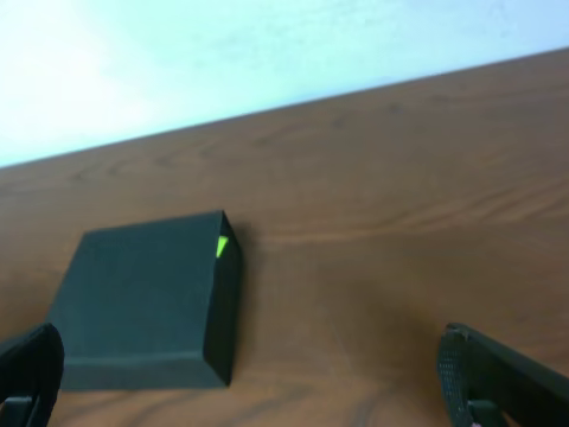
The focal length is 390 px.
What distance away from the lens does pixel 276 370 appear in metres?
0.403

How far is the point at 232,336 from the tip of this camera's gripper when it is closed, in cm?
35.8

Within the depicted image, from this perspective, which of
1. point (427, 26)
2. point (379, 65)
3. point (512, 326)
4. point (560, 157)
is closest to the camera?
point (512, 326)

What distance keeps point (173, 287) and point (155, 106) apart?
0.494 m

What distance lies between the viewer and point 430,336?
1.303 ft

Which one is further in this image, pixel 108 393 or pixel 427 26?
pixel 427 26

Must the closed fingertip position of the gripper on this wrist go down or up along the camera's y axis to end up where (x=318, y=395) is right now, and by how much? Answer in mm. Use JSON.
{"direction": "down", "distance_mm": 143}

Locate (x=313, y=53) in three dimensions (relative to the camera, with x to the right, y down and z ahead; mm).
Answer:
(50, -281, 682)

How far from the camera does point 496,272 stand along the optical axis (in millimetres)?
429

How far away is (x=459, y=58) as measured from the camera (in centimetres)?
68.6

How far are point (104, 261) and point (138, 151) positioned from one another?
1.246ft

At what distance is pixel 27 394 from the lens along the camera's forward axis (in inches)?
3.05

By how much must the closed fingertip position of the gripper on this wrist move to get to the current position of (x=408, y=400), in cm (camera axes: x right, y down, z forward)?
(12.1, 13.6, 26.7)

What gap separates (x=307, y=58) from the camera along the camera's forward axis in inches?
27.14

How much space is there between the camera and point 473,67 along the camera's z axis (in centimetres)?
69.3

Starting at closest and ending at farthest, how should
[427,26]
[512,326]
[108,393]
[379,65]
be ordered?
1. [512,326]
2. [108,393]
3. [427,26]
4. [379,65]

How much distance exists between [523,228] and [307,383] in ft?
0.974

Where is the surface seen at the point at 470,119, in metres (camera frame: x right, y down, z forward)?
(0.276, -0.141, 0.601)

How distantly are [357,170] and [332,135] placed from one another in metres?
0.099

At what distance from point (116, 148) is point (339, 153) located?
0.478 meters

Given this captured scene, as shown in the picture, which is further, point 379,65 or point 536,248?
point 379,65

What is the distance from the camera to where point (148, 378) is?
0.380 m

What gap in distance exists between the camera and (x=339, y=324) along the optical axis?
0.425 m

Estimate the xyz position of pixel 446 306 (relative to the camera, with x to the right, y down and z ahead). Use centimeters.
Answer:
(16.6, 9.6, 41.4)

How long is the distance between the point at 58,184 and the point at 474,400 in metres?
0.843

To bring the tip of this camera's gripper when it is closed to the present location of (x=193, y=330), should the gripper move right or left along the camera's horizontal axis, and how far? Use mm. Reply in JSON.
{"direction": "left", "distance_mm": 77}

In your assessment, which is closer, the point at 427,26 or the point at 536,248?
the point at 536,248
